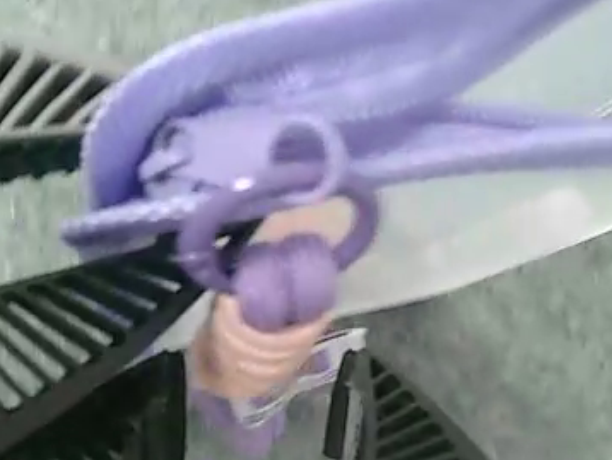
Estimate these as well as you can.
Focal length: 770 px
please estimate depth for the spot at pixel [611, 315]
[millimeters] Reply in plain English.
Looking through the camera, the spot at pixel [611, 315] is about 307 mm away.
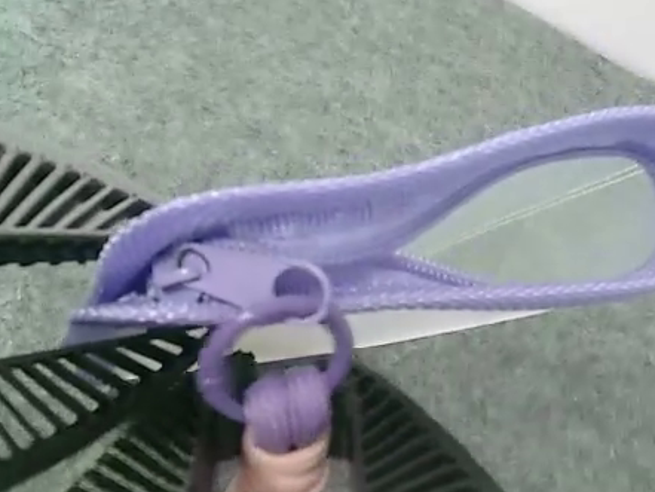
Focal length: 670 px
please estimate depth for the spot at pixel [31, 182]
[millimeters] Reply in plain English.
Looking through the camera, the spot at pixel [31, 182] is about 132 mm away.
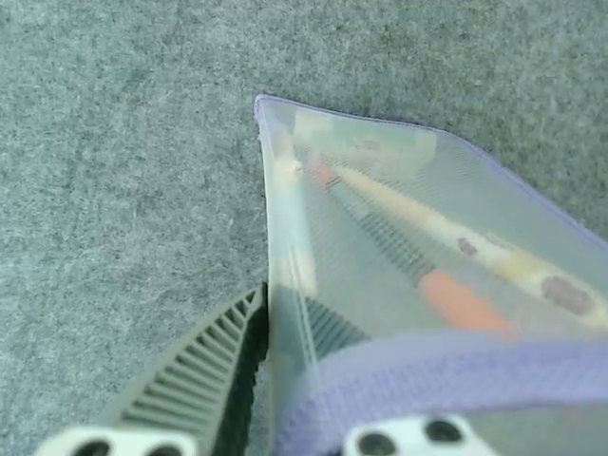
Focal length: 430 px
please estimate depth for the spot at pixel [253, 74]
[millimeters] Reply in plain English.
Looking through the camera, the spot at pixel [253, 74] is about 222 mm away.
